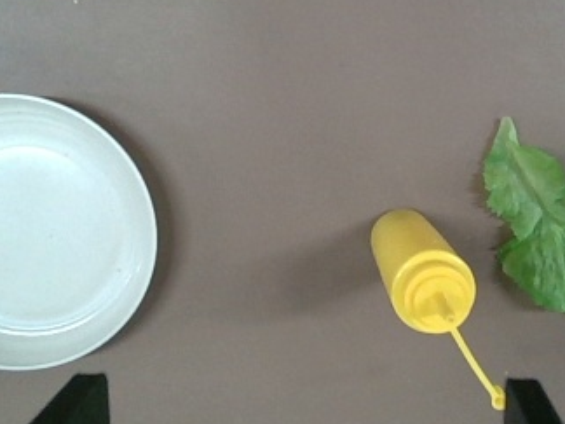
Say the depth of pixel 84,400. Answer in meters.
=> About 0.145 m from the camera.
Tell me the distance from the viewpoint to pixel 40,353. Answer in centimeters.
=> The depth is 52.4 cm.
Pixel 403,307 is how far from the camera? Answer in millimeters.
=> Estimated at 372 mm.
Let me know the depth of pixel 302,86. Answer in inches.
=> About 19.3 in.
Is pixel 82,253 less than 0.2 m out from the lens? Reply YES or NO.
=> NO
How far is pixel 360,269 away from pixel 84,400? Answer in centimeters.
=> It's about 38.4 cm.
